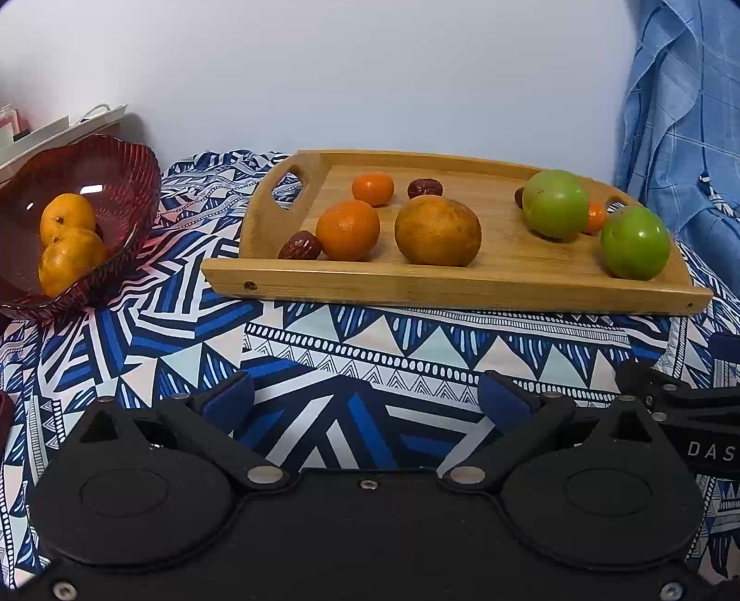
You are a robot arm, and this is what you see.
Which is more close to camera, the spot at pixel [225, 122] or the spot at pixel [303, 177]? Answer in a sentence.
That's the spot at pixel [303, 177].
Work out how far the spot at pixel [336, 360] is from the camera's viewpoint. Measure in mm. Tell me briefly.
Roughly 168 millimetres from the viewpoint.
The spot at pixel [107, 494]: less than 19 millimetres from camera? (yes/no)
No.
how far is the spot at pixel [107, 494] from the spot at pixel [281, 70] in real life
Measure in mm. Answer in a sentence.
I'd say 574 millimetres.
I'd like the distance from the camera to the spot at pixel [463, 13]. Measure in mm. Tell me briefly.
Roughly 398 millimetres from the viewpoint.
Roughly how far is the spot at pixel [336, 360] from the spot at pixel [463, 13] in the actual scene in mm? Tell me briefly.
approx 552 millimetres
